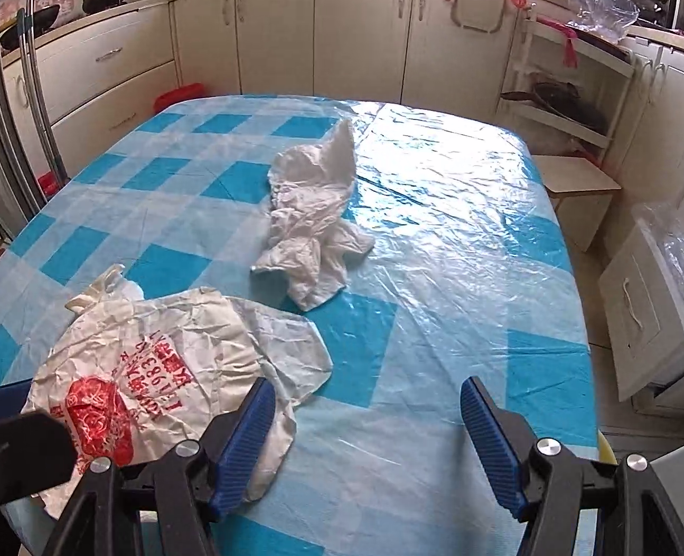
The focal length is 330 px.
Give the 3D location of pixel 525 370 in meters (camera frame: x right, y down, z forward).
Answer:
(0.082, 0.041, 0.126)

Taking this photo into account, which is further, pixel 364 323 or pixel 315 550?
pixel 364 323

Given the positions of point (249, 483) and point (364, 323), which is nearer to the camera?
point (249, 483)

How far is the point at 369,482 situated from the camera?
0.098 m

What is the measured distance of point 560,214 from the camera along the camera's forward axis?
2.922 feet

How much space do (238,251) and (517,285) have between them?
0.526 ft

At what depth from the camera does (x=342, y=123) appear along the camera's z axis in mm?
225

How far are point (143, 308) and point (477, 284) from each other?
0.177 m

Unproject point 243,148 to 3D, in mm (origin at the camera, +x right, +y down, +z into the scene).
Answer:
(-95, -123, 282)

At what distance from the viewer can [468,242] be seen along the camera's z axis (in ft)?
0.613

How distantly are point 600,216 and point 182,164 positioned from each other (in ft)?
3.303

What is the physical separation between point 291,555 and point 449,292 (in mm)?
139

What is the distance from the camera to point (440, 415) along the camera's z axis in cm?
11.5

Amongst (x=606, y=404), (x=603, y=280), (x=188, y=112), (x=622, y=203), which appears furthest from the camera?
(x=622, y=203)

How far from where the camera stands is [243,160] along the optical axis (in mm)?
264

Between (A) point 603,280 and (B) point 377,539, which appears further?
(A) point 603,280

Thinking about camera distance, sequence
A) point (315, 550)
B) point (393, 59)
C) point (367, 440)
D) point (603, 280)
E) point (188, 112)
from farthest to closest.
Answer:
point (393, 59) → point (603, 280) → point (188, 112) → point (367, 440) → point (315, 550)

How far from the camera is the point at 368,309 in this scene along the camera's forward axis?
0.154m

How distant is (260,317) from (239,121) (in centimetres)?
28.5

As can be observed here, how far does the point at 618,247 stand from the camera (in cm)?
65.2

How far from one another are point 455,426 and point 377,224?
127mm

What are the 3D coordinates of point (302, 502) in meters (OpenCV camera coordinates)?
(-0.015, 0.078, 0.093)

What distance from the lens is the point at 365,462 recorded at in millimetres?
104
